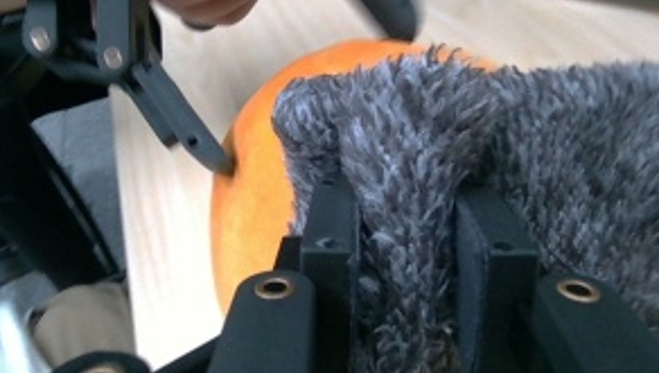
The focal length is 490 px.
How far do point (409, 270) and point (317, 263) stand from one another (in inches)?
0.73

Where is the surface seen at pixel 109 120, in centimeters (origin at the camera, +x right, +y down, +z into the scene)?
(-69.0, -20.7, 156.2)

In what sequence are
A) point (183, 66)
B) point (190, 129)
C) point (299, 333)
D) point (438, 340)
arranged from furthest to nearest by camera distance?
point (183, 66), point (190, 129), point (438, 340), point (299, 333)

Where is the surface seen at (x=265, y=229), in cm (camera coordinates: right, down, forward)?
(-1.6, 1.1, 12.4)

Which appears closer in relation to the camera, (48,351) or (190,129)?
(190,129)

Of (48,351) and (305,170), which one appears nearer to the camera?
(305,170)

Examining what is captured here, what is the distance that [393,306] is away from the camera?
0.081 meters

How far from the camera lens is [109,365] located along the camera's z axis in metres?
0.059

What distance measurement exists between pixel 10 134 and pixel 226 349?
0.411m

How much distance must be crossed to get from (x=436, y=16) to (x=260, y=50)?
125mm

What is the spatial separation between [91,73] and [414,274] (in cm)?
11.9

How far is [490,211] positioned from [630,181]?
3.0 cm

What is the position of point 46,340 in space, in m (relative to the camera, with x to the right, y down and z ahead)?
(-0.184, 0.100, 0.328)

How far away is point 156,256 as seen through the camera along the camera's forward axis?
0.254 metres

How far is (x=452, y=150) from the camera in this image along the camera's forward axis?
82mm

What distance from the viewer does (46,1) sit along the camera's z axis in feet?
0.463

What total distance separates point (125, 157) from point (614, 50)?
0.293 meters

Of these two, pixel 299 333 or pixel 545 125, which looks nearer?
pixel 299 333

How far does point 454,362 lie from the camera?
82 millimetres

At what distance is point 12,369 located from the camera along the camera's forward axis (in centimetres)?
29.8

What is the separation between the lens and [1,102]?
32.6 centimetres

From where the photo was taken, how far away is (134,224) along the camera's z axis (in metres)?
0.274

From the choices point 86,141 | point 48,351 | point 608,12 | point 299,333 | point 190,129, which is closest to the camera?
point 299,333
